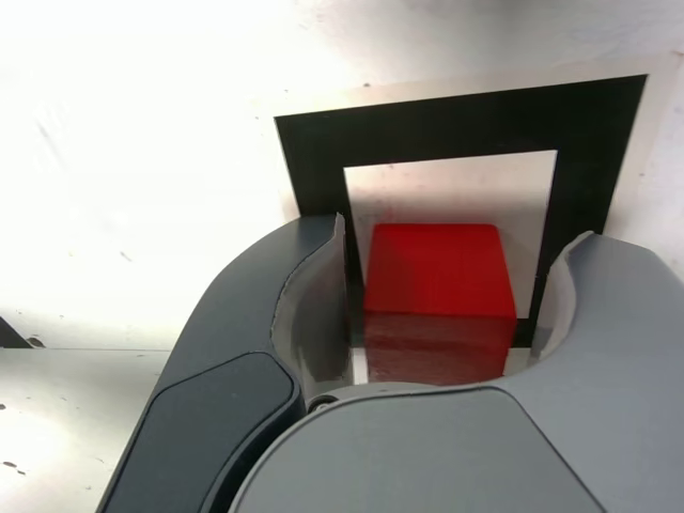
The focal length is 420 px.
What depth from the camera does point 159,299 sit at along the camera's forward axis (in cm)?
18.4

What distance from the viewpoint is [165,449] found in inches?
2.44

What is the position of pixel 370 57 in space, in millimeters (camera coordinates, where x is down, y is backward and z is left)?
(-52, -108, -8)

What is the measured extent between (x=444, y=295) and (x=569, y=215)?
52 millimetres

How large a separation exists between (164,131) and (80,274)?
0.292 ft

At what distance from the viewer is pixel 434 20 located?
0.101 meters

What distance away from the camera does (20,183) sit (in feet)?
0.498

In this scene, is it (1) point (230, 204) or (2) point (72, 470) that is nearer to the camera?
(1) point (230, 204)

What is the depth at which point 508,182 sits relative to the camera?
0.413 ft

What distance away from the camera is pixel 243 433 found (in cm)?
6.3

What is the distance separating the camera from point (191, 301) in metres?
0.182

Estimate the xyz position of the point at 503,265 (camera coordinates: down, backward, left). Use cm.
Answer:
(0.2, -12.0, -4.8)

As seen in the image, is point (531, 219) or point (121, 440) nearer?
point (531, 219)

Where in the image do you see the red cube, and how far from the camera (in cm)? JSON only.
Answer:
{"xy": [433, 266], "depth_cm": 12.3}

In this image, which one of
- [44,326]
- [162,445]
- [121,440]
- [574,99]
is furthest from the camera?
[121,440]

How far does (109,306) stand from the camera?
0.192 metres

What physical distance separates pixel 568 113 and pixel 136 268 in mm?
164
